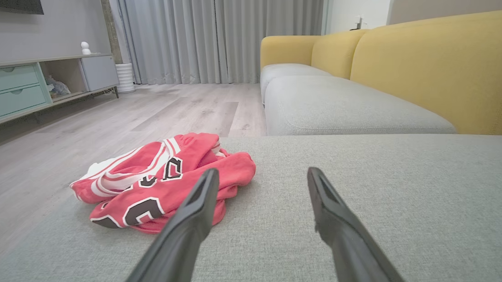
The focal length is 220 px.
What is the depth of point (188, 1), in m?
3.140
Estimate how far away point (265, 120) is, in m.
1.804
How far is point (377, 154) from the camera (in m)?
0.367
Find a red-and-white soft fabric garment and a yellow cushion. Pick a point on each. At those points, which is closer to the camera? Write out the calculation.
Red-and-white soft fabric garment: at (138, 184), depth ~ 24.4 cm
Yellow cushion: at (465, 65), depth ~ 69.1 cm
Compare the depths: 24.4 < 69.1
Closer: red-and-white soft fabric garment
